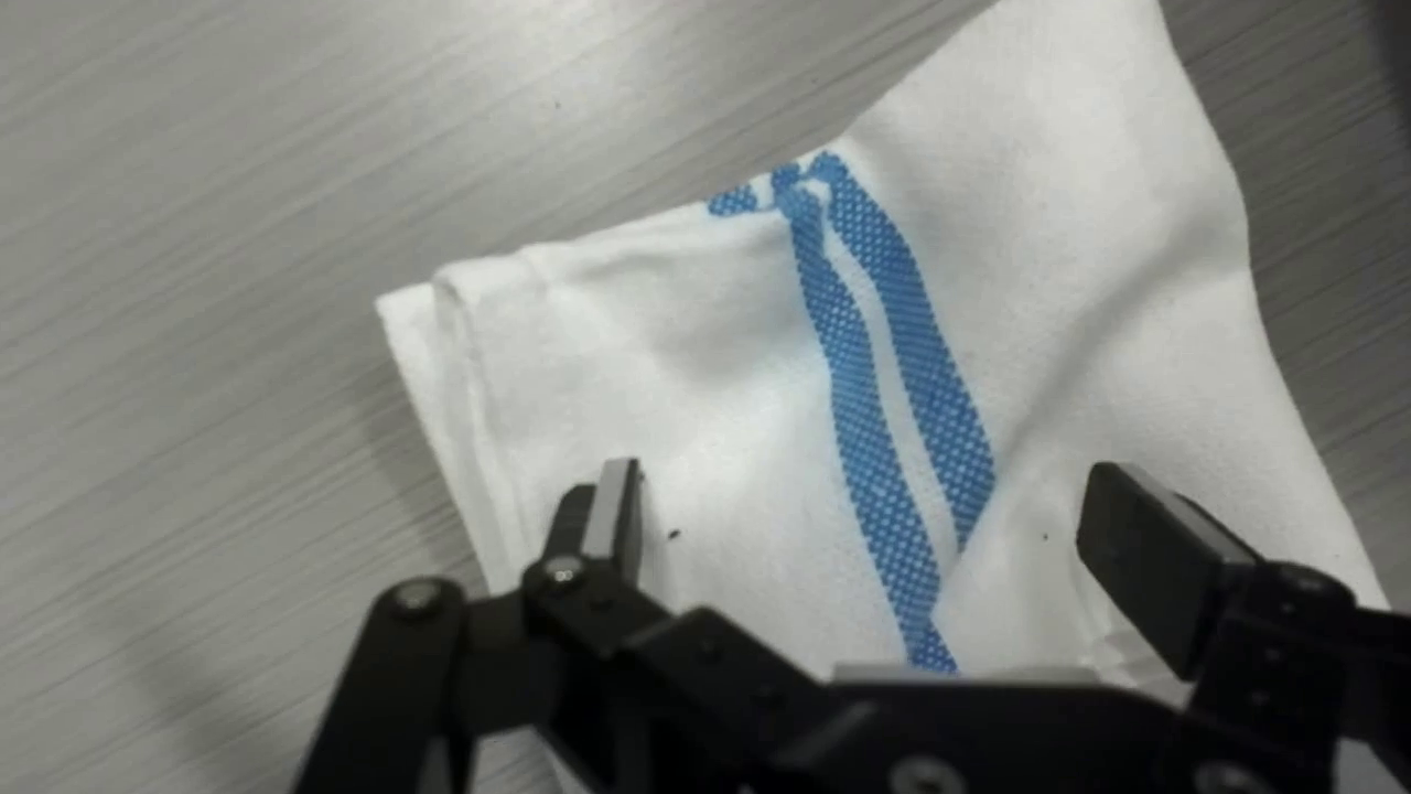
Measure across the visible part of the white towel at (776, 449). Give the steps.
Actual size ≈ 16.8 cm
Endpoints: (479, 556), (1250, 281)
Size in pixels = √((1250 − 479)² + (556 − 281)²) = 819 px
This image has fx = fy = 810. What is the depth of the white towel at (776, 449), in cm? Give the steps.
Depth = focal length × actual size ÷ size in pixels = 810 × 16.8 ÷ 819 = 16.6 cm
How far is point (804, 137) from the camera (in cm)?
17.9
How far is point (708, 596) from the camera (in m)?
0.165
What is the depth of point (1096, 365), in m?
0.162
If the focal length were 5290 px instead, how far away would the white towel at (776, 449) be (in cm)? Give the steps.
Depth = focal length × actual size ÷ size in pixels = 5290 × 16.8 ÷ 819 = 108.5 cm
